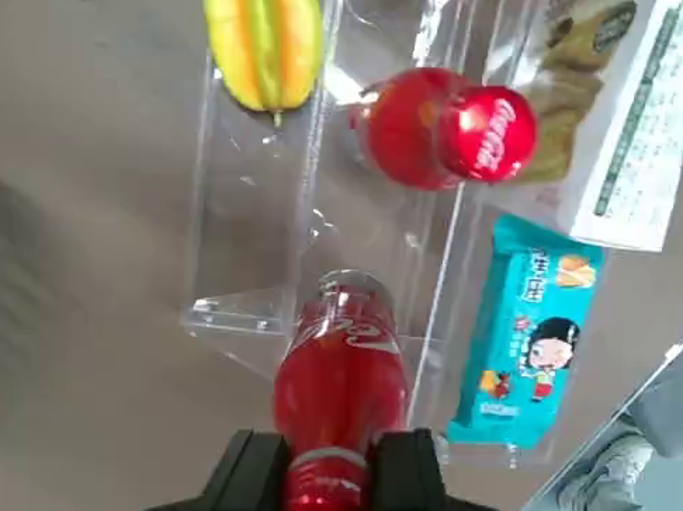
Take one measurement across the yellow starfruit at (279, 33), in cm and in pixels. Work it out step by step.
Physical size ~ 7.0 cm
Edge pixels: (208, 33), (323, 33)
Size in pixels = 323 - 208 = 115 px
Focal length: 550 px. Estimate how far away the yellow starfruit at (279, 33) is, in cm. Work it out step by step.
Depth = focal length * physical size / size in pixels = 550 * 7.0 / 115 = 33.5 cm
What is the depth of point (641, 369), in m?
0.508
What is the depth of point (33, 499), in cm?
44.8
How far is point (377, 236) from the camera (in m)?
0.429
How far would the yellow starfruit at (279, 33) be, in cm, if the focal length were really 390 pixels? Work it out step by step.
Depth = focal length * physical size / size in pixels = 390 * 7.0 / 115 = 23.7 cm
